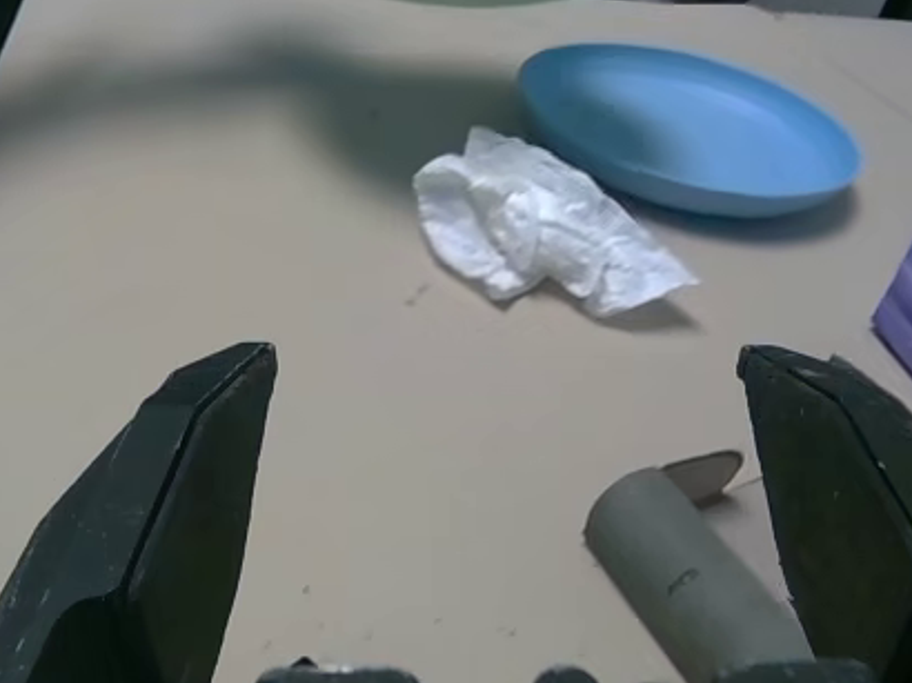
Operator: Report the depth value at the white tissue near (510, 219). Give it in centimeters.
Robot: 35.0 centimeters.
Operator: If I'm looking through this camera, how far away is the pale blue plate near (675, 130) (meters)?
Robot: 0.510 meters.
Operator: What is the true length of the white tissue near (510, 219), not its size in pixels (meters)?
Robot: 0.100 meters.
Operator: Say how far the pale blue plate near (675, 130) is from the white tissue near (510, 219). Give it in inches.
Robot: 8.1 inches.
